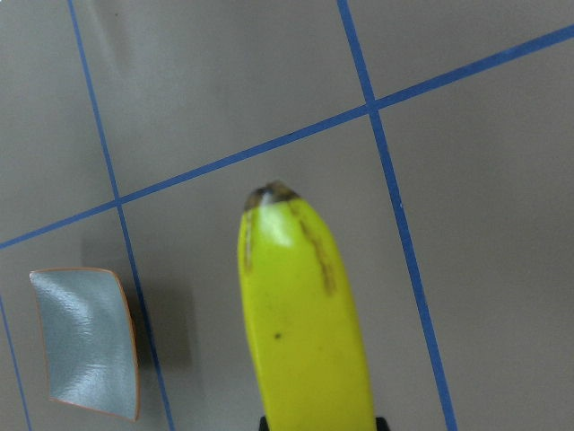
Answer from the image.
[request] What distance is the spot at pixel x=22, y=335 from the camera at?
[reply] 78.9 centimetres
[request] What distance is the spot at pixel x=534, y=327 from the camera at?
[reply] 36.6 centimetres
[request] How much distance lies between the spot at pixel x=22, y=335 and the spot at pixel x=534, y=327, point to point?
[reply] 84.9 centimetres
[request] How far back from the lens is the spot at pixel x=411, y=141?
[reply] 40.1 centimetres
[request] What distance is the spot at pixel x=432, y=369 from the camera at?
[reply] 41.4 centimetres
[request] What depth does the camera see the spot at pixel x=213, y=252 at?
[reply] 53.7 centimetres
[request] Answer this for the image: the spot at pixel x=369, y=139 closer to the camera than the spot at pixel x=64, y=81?
[reply] yes
[request] Can you measure the spot at pixel x=64, y=81 to the spot at pixel x=213, y=252?
[reply] 37.9 centimetres
